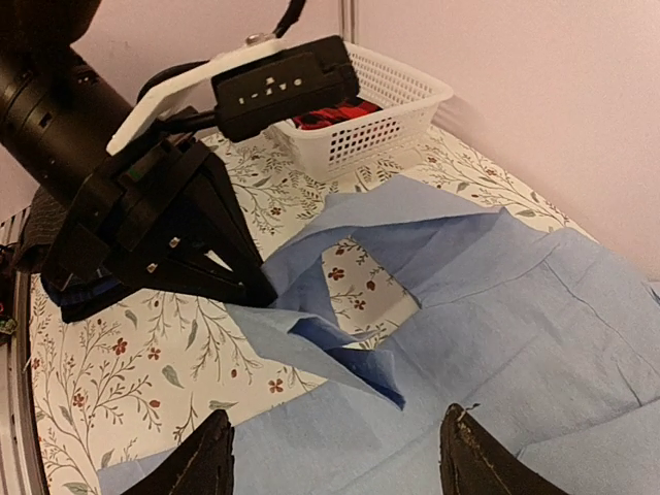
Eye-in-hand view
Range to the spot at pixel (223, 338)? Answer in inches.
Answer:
It's about 12.8in away.
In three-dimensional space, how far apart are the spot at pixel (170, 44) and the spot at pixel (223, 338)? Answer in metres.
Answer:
Approximately 0.500m.
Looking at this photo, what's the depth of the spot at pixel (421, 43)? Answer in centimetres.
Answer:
Around 53.0cm.
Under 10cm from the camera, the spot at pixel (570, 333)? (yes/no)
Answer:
No.
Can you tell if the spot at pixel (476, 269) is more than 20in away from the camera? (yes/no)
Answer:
No.
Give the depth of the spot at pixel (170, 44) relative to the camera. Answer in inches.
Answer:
19.5in or so.
